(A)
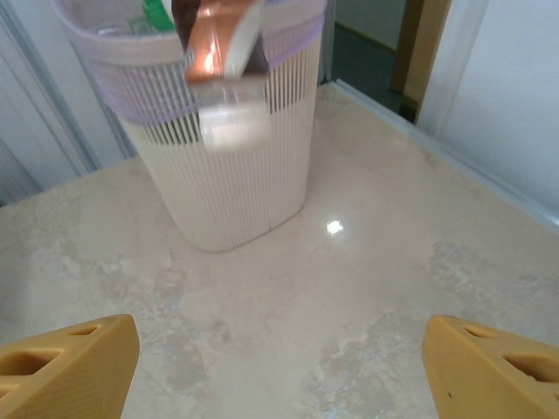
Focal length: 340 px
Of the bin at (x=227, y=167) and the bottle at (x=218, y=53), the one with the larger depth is the bin.
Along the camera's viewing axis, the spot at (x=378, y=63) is 254 cm out.
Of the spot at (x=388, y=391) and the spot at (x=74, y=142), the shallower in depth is the spot at (x=388, y=391).
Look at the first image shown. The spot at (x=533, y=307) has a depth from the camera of 40 cm.
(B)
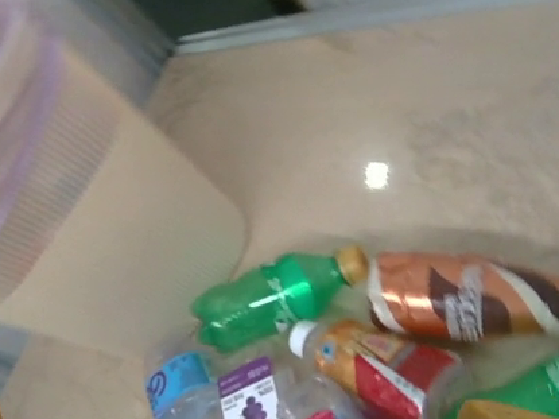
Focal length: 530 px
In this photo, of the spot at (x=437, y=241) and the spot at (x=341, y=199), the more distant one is the spot at (x=341, y=199).
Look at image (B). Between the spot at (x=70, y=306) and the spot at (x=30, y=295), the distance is 4 cm.
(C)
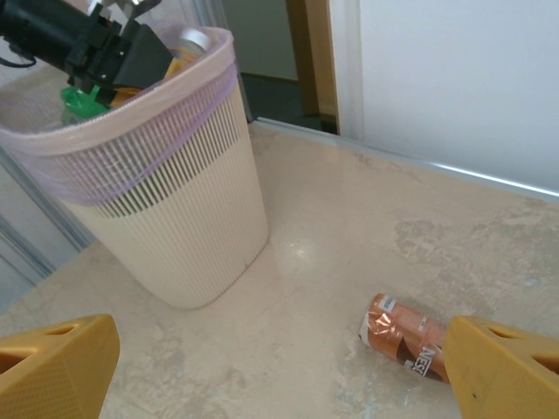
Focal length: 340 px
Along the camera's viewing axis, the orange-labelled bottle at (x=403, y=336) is 34 cm out.
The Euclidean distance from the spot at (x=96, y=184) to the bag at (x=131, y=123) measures 7 cm.
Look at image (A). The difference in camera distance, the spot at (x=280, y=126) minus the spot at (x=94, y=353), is 30 cm.
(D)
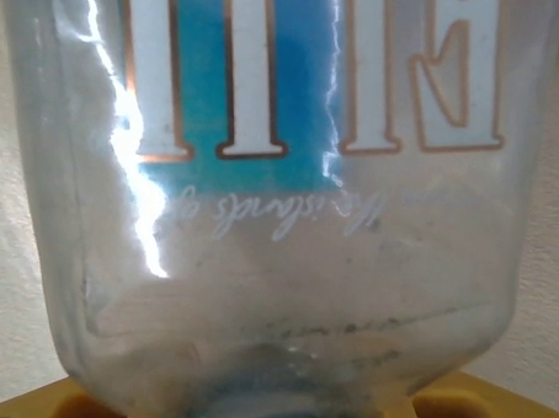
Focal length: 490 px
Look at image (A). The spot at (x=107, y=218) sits 54 cm from the camera.
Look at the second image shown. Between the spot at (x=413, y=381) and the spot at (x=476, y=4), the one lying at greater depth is the spot at (x=476, y=4).
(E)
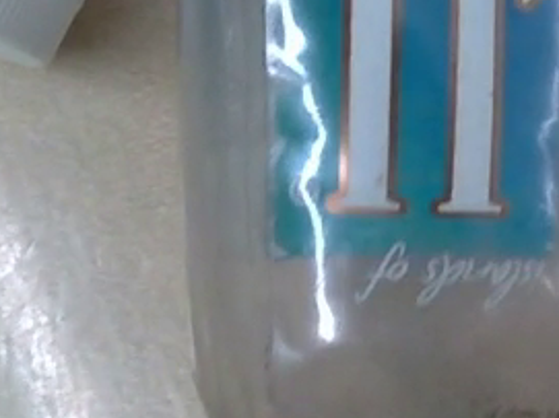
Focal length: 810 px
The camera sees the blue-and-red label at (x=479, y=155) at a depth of 6 cm.
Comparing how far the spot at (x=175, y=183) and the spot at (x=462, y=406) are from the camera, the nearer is the spot at (x=462, y=406).
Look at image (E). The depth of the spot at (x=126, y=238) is 13 cm.
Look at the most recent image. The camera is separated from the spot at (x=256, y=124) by 6 cm.
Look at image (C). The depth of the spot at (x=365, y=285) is 46 cm.
